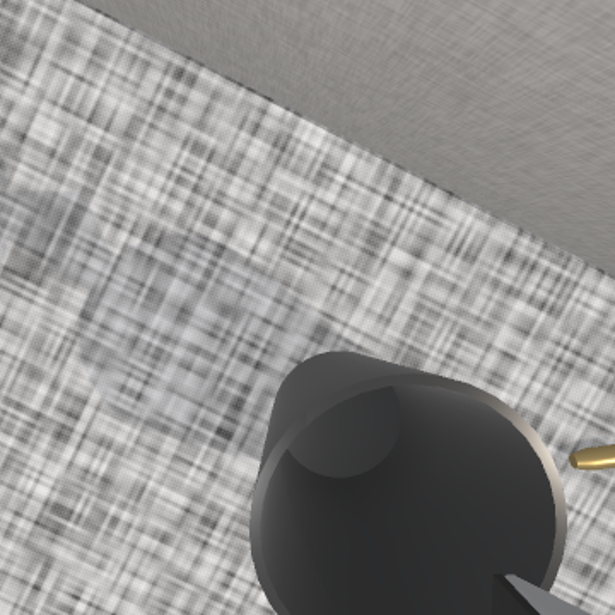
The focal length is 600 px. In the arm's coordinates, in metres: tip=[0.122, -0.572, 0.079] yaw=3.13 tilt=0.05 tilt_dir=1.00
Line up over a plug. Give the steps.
Plug: at (607, 456)
Where the gripper would land: (227, 398)
Offset right in the picture: about 0.166 m
Offset up in the picture: about -0.020 m
Picture right, in the arm's axes = (cos(yaw), sin(yaw)) = (cos(3.13), sin(3.13)) = (-1.000, 0.012)
Picture up, in the arm's axes = (-sin(yaw), cos(yaw)) = (-0.012, -1.000)
Move = offset right * picture right + offset up * picture up = 0.166 * (-1.000, 0.012) + (-0.020) * (-0.012, -1.000) = (-0.166, 0.022) m
Target = tip + move = (0.122, -0.572) + (-0.166, 0.022) = (-0.044, -0.550) m
Length of the move = sqrt((-0.166)^2 + 0.022^2) = 0.167 m
Lined up before moving (within 0.02 m)? 0.167 >= 0.02, so no
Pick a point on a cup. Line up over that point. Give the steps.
Cup: at (398, 494)
Where the gripper would land: (227, 398)
Offset right in the picture: about 0.070 m
Offset up in the picture: about -0.030 m
Picture right, in the arm's axes = (cos(yaw), sin(yaw)) = (cos(3.13), sin(3.13)) = (-1.000, 0.012)
Picture up, in the arm's axes = (-sin(yaw), cos(yaw)) = (-0.012, -1.000)
Move = offset right * picture right + offset up * picture up = 0.070 * (-1.000, 0.012) + (-0.030) * (-0.012, -1.000) = (-0.070, 0.031) m
Target = tip + move = (0.122, -0.572) + (-0.070, 0.031) = (0.052, -0.541) m
Length of the move = sqrt((-0.070)^2 + 0.031^2) = 0.077 m
Lined up before moving (within 0.02 m)? 0.077 >= 0.02, so no
